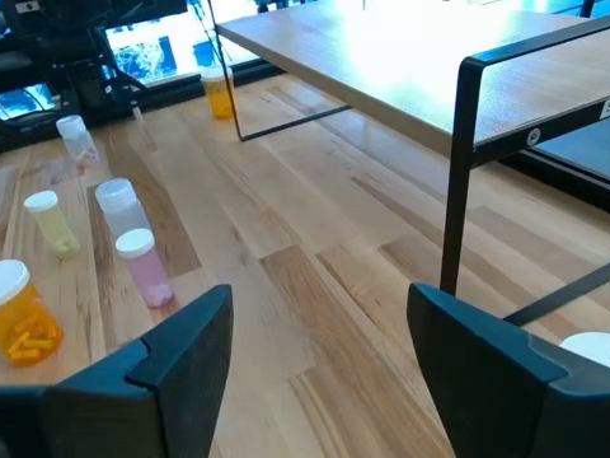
**Question:** When the pink bottle @ (136, 241) is spotted before the yellowish bottle @ (43, 208) during a straight side-to-side glance across the photo, toward which side, left or right, is the glance moving?
A. left
B. right
**Answer:** A

**Question:** Someone sees this photo reflected in a mirror. Which half, right or left, should they look at to find the pink bottle @ (136, 241)?
A. left
B. right
**Answer:** B

